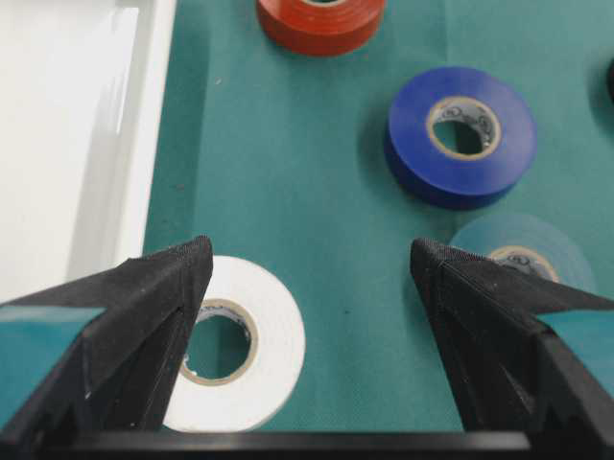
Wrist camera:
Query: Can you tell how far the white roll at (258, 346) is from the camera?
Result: ~25.4 centimeters
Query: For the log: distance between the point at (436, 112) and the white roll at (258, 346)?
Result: ~14.9 centimeters
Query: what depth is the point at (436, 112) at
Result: ~30.9 centimeters
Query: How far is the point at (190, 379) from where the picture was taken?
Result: ~24.7 centimeters
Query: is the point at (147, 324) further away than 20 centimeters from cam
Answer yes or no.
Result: no
